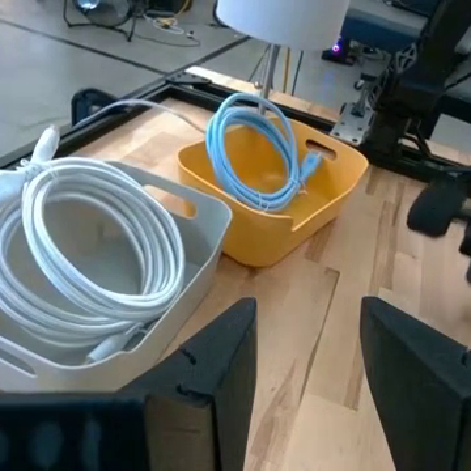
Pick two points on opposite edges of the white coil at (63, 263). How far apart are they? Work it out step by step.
True size ≈ 14.4 cm
Edge pixels: (10, 317), (141, 186)
Size in pixels = √((141 - 10)² + (317 - 186)²) = 185 px
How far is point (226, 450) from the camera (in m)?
0.07
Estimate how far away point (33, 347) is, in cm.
31.6
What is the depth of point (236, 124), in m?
0.51
